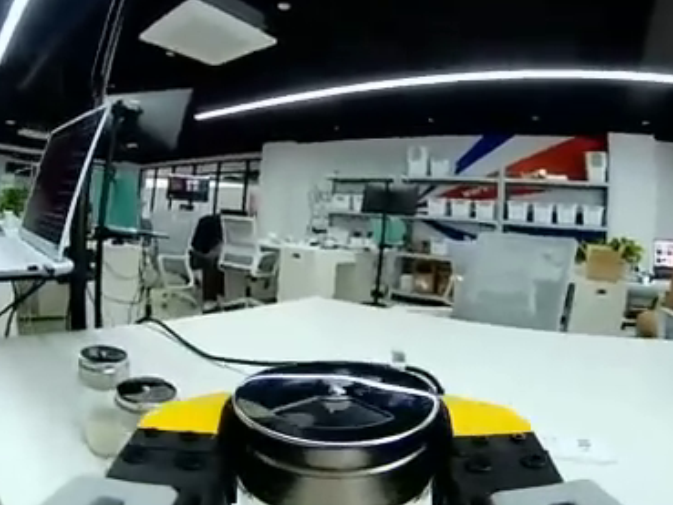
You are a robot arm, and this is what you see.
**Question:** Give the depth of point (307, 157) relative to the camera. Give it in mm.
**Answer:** Approximately 5173 millimeters.

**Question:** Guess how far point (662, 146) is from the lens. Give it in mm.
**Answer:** About 3301 millimeters.

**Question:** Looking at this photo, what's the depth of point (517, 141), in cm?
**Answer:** 454.6 centimeters from the camera.

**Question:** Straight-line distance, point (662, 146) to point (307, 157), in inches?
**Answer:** 188.1 inches

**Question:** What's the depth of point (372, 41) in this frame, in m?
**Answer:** About 3.235 meters.

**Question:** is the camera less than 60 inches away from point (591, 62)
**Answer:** No.

